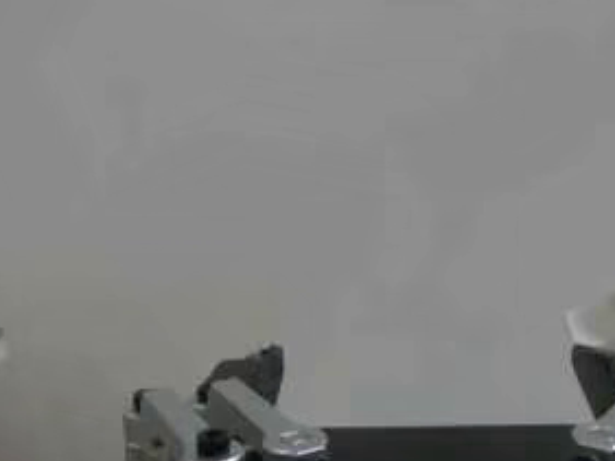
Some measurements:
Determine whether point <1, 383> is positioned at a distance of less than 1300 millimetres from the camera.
Yes.
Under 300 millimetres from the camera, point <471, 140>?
No.
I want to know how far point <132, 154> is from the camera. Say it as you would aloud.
Six hundred ninety-seven millimetres.
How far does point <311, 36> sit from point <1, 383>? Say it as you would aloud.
Four hundred fifty-four millimetres.
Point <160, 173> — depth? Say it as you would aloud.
Six hundred ninety-four millimetres.
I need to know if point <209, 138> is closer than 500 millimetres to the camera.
No.
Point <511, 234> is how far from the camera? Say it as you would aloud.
Six hundred forty millimetres.
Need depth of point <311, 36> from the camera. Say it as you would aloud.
Six hundred fifty-four millimetres.
